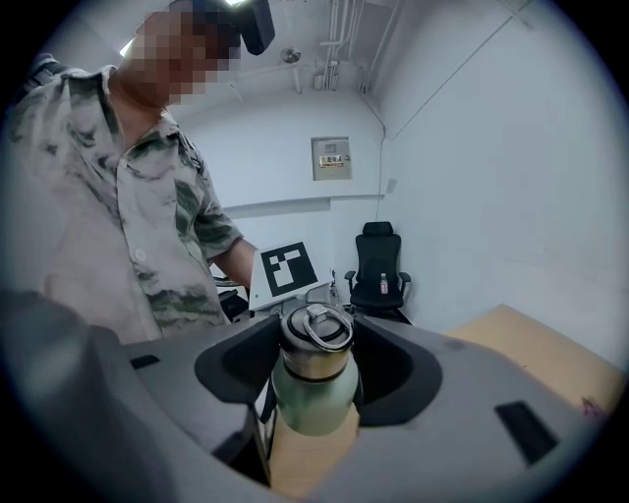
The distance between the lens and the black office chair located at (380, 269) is 1.74m.
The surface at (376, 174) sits 1.77m from the camera.
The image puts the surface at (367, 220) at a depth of 1.91m.
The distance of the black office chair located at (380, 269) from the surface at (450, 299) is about 0.88m.
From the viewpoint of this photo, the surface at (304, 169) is 1.78m away.
